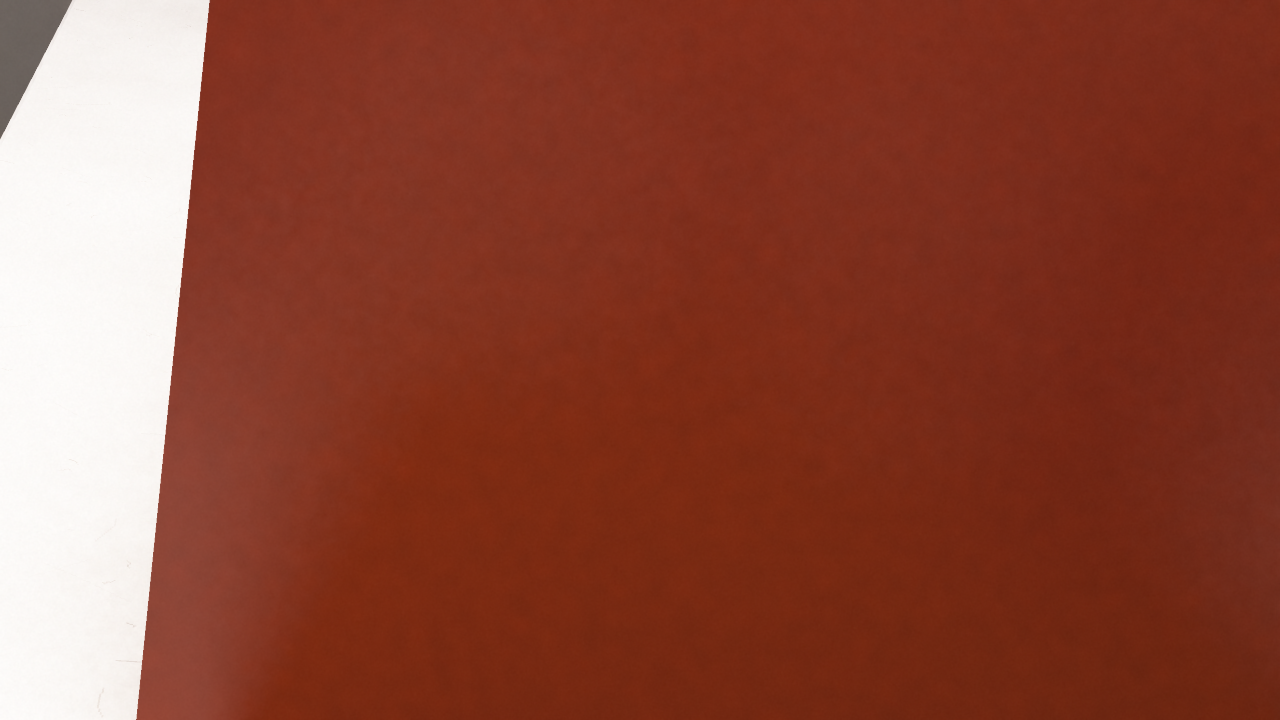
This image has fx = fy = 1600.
Operator: What depth would a depth sensor at the camera report for the spot at (1176, 529)?
Robot: 26.4 cm.
Operator: For the spot at (753, 111) and the spot at (761, 675), which is farther from the camera?
Robot: The spot at (761, 675).
Operator: Estimate the distance from the camera to the spot at (1127, 26).
Robot: 22.9 cm.
Operator: The spot at (1117, 684): more than 20 cm from the lens or not? Write 1 for yes and 0 for no.
Robot: 1
Operator: What's the camera depth reading for the spot at (607, 319)?
Robot: 24.9 cm.
Operator: I'd like to know the distance between the spot at (761, 675) and the spot at (308, 83).
Robot: 12.6 cm.
